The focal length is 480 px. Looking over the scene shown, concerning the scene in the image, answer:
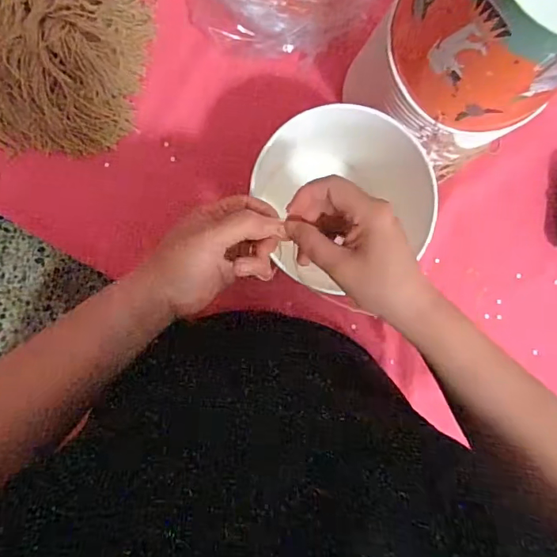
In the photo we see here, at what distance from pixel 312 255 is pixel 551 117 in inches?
15.72

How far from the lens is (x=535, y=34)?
28.7 cm

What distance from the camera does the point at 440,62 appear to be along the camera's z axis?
1.153ft

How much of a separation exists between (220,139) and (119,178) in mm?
128

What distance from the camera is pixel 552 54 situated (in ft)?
0.98

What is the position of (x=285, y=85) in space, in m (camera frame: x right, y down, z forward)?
(0.006, -0.233, 0.540)

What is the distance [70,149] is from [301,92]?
27.4 centimetres

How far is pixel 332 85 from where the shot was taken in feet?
1.79

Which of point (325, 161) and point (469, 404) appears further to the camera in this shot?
point (325, 161)

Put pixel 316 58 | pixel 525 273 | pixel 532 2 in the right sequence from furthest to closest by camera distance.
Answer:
pixel 525 273, pixel 316 58, pixel 532 2

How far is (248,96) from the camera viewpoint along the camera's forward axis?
53.7 centimetres

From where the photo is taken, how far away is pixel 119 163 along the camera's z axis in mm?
518

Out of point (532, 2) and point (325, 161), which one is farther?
point (325, 161)

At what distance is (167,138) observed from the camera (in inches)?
20.34

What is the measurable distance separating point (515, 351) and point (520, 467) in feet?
0.83

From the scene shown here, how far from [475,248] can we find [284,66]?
30.6 cm

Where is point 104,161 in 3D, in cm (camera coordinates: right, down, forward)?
(-20.0, -13.6, 51.3)

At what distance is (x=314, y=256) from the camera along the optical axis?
35.0 centimetres

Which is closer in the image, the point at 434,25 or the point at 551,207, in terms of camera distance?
the point at 434,25

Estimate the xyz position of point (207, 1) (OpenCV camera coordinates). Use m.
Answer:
(-0.080, -0.313, 0.491)

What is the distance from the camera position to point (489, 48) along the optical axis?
0.32m

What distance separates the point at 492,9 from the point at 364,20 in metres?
0.23

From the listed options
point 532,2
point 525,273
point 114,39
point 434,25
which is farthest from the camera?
point 525,273
